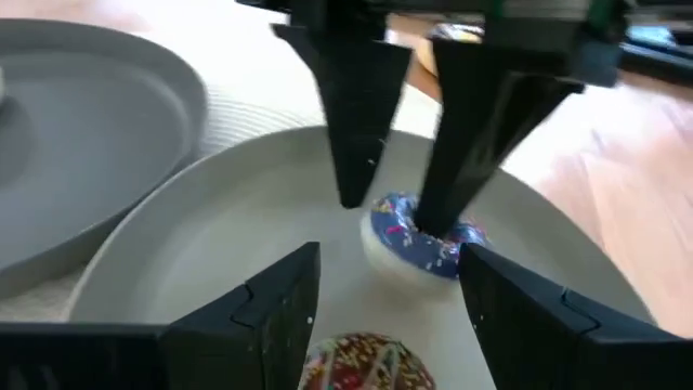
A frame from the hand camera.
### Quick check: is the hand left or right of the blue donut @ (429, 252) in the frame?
Left.

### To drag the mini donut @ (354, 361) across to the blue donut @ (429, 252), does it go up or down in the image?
Up.

